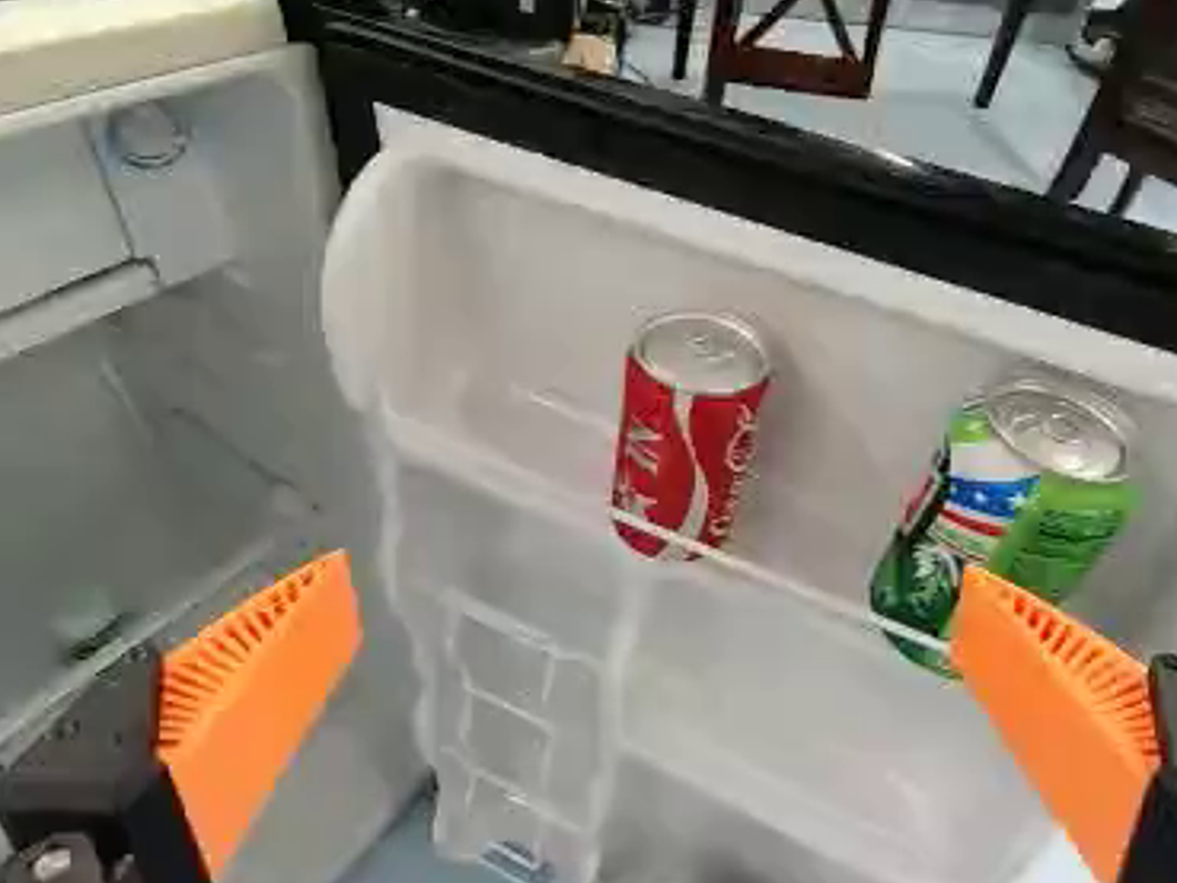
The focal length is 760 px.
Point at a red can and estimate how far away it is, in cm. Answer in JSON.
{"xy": [693, 435], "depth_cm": 28.9}
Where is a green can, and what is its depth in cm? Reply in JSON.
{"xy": [1047, 527], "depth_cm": 24.7}
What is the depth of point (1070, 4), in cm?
357.9
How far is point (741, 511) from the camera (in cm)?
37.2
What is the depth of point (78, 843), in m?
0.101
